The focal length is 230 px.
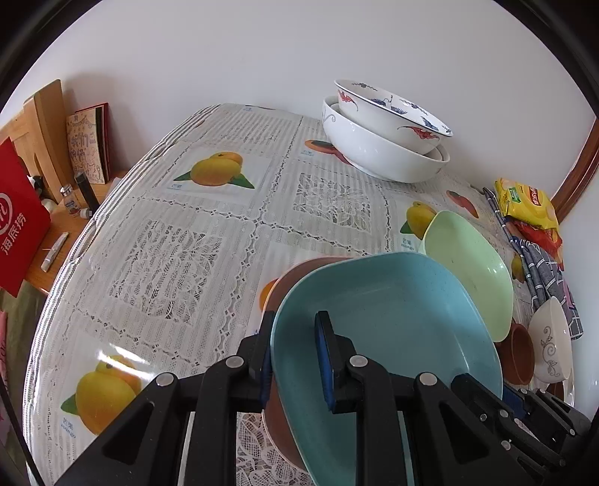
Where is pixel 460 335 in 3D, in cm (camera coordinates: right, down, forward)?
(12.0, 5.5, 13.0)

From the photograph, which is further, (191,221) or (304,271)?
(191,221)

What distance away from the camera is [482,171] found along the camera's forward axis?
38.1 cm

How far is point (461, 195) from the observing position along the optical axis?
0.34m

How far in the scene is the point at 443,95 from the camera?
0.28 metres

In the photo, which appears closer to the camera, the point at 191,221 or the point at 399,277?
the point at 399,277

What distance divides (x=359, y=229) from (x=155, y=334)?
0.20 metres

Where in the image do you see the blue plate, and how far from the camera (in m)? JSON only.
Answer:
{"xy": [389, 318], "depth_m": 0.138}

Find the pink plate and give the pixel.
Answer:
(296,273)

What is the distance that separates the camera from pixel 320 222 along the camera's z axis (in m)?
0.21

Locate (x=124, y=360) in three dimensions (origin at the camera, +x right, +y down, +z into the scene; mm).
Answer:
(-113, 67, 111)

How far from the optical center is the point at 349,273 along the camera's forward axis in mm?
138

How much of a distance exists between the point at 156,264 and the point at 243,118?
0.29 meters

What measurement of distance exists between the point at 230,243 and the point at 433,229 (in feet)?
0.68

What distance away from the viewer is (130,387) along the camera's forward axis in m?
0.10

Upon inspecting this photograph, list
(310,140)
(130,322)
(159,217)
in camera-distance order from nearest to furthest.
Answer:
(130,322) < (159,217) < (310,140)

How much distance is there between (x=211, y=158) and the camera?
0.24 meters

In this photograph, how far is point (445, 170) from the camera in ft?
1.27

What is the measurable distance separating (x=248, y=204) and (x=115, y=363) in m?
0.17
